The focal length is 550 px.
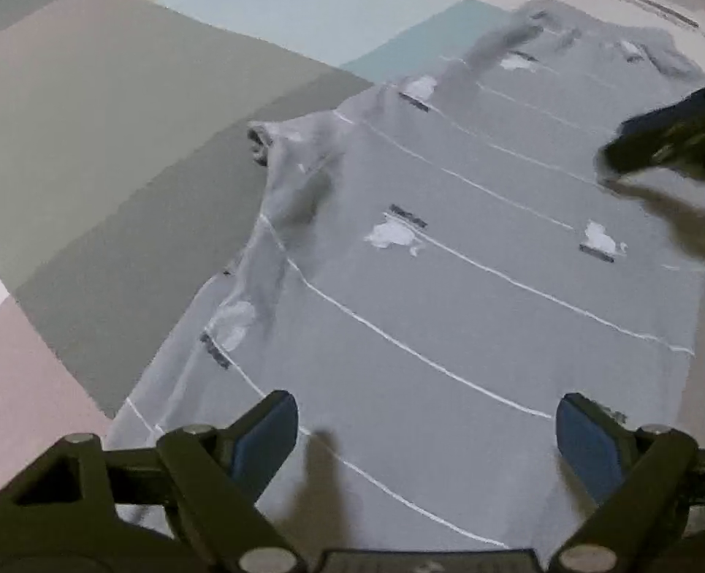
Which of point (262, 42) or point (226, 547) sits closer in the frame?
point (226, 547)

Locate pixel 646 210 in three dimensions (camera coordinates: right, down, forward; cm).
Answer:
(15.4, -4.0, 25.4)

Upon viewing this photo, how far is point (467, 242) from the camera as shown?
242 millimetres

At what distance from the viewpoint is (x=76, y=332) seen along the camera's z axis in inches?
8.52

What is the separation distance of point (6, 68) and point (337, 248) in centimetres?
37.4

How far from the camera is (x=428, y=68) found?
316 millimetres

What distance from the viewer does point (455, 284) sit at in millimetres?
227

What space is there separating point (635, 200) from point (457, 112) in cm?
11.3

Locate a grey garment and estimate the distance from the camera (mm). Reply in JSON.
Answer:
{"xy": [456, 256], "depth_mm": 237}

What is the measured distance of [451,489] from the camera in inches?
6.78

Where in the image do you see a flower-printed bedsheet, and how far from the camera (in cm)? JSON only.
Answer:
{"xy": [33, 161], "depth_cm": 29.3}

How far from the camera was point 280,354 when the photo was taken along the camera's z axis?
0.673ft

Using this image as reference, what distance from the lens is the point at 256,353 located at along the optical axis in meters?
0.205

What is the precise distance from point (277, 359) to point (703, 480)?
153 mm

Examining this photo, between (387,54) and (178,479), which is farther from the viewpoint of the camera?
(387,54)

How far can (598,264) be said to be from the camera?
232mm

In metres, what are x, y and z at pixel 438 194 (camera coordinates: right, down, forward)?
(0.042, -0.045, 0.260)

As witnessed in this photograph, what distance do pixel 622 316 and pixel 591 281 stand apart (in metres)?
0.022
